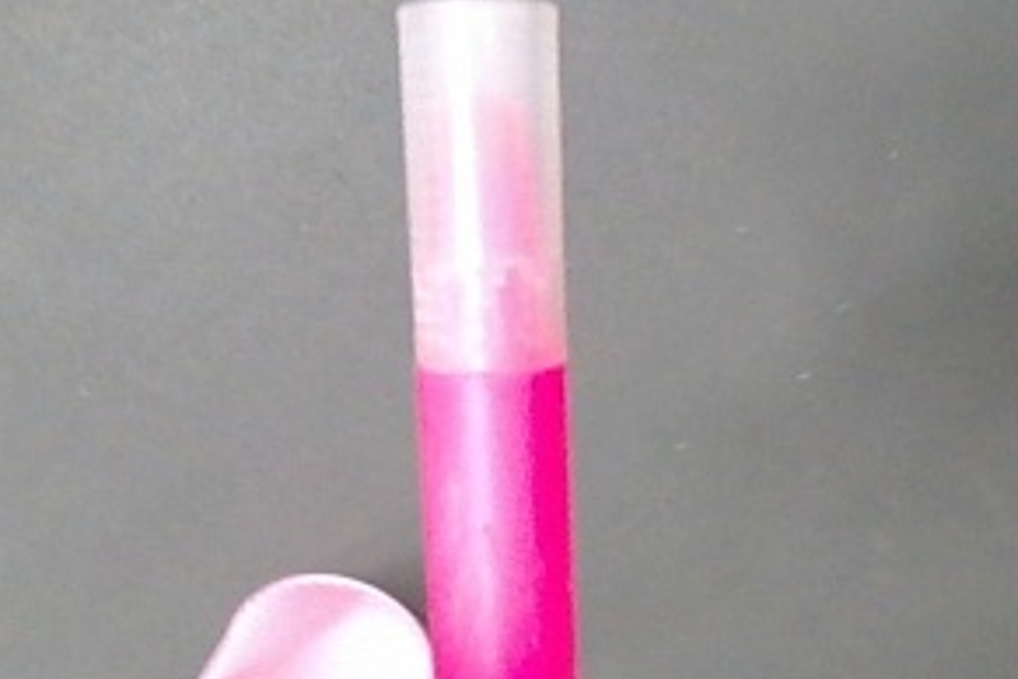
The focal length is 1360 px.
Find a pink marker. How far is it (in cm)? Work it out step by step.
Location: (481, 131)
Opposite edges: (427, 606), (570, 599)
Size in the image = √((570 − 427)² + (606 − 599)²) = 143 px
True size ≈ 1.5 cm
Depth = focal length × true size / size in the image = 1360 × 1.5 / 143 = 14.3 cm
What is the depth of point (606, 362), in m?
0.477
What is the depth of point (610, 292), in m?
0.468
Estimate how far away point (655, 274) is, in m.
0.465
